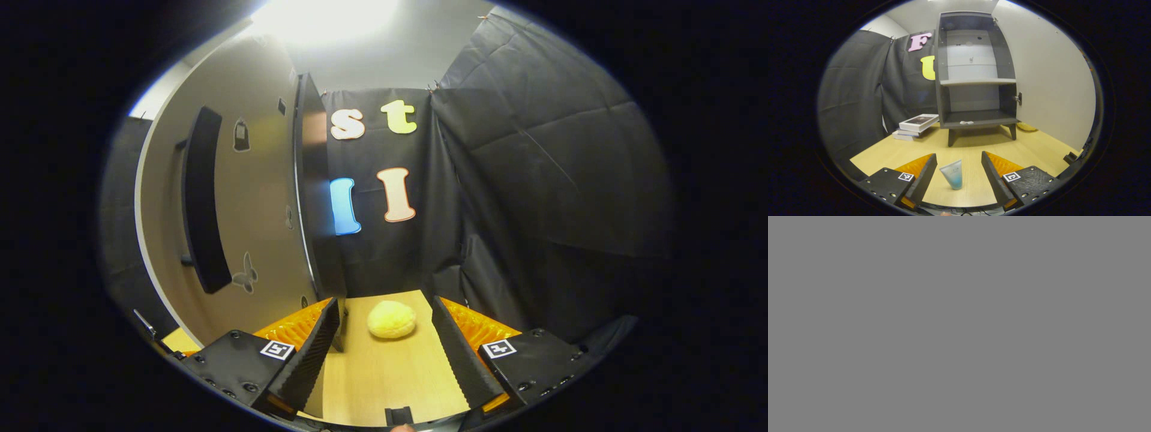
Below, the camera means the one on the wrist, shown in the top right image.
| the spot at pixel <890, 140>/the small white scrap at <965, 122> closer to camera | the small white scrap at <965, 122> |
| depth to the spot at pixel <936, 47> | 23.7 centimetres |
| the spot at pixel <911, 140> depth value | 33.3 centimetres |
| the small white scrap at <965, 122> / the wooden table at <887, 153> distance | 30.2 centimetres |
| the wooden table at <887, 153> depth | 23.1 centimetres |
